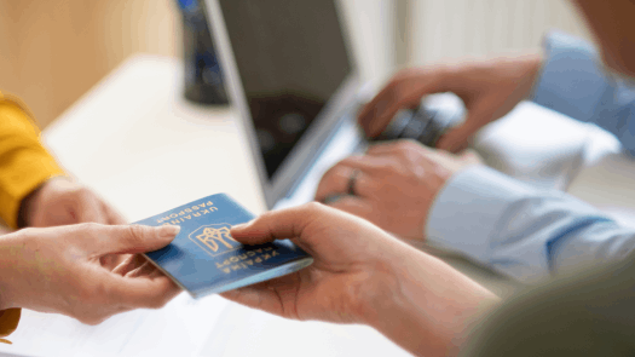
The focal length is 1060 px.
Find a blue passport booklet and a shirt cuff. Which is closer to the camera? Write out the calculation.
Blue passport booklet: at (219, 249), depth: about 74.5 cm
Shirt cuff: at (472, 211), depth: about 90.9 cm
Depths: 74.5 < 90.9
Closer to the camera: blue passport booklet
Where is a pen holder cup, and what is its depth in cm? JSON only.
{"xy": [201, 61], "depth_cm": 122.7}
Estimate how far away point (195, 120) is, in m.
1.22
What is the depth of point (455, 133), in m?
1.09
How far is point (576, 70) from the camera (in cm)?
111.2
